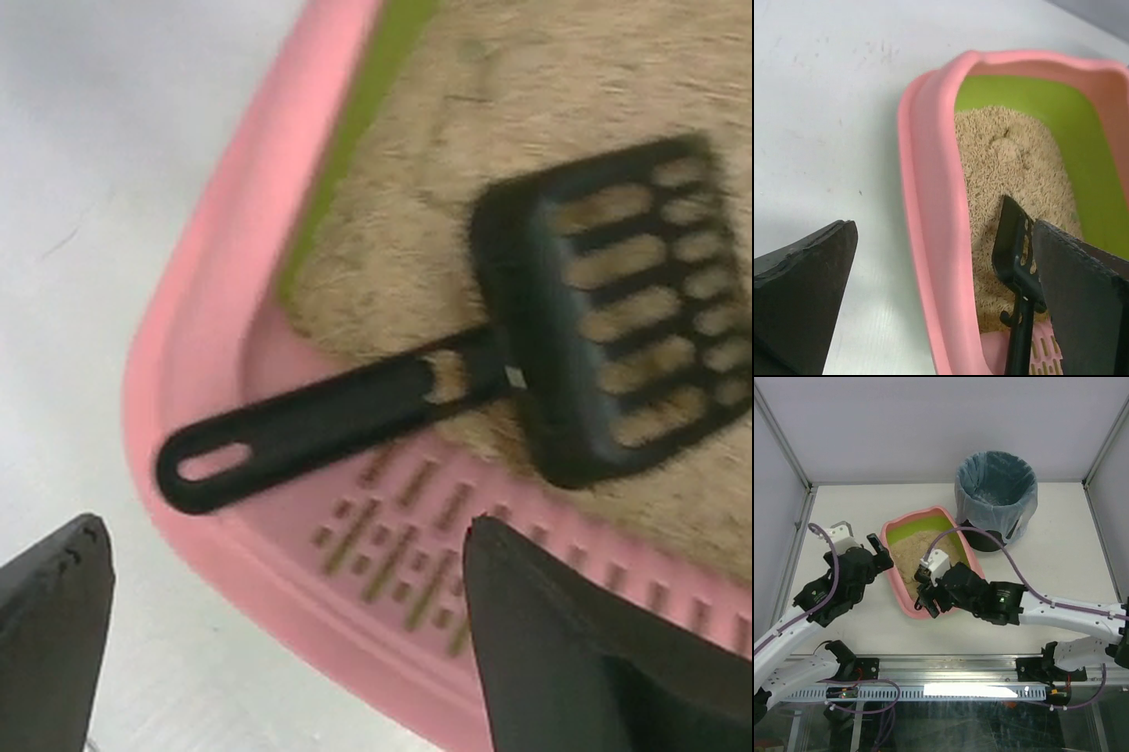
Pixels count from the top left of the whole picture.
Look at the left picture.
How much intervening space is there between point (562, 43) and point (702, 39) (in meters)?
0.050

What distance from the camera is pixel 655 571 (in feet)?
0.811

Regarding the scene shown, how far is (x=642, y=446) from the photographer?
0.257 metres

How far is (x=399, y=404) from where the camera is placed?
0.242 meters

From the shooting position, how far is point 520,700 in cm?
11.5

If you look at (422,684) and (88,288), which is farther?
(88,288)

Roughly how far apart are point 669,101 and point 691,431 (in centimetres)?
12.8

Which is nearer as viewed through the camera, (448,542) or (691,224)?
(448,542)

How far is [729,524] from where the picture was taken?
0.318 m

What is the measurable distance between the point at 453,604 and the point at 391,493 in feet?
0.114

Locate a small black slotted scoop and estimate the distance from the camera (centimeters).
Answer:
(611,315), 25.6 centimeters

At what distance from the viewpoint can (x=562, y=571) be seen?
117 millimetres

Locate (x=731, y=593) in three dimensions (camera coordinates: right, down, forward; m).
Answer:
(0.099, 0.061, 0.248)

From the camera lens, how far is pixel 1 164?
358 millimetres

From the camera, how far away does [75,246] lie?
1.149ft

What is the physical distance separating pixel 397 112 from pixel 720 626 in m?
0.215

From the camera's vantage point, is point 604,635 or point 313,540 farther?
point 313,540

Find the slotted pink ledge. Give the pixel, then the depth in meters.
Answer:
(393, 526), 0.239 meters

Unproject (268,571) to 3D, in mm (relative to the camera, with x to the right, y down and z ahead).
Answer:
(-30, 53, 232)
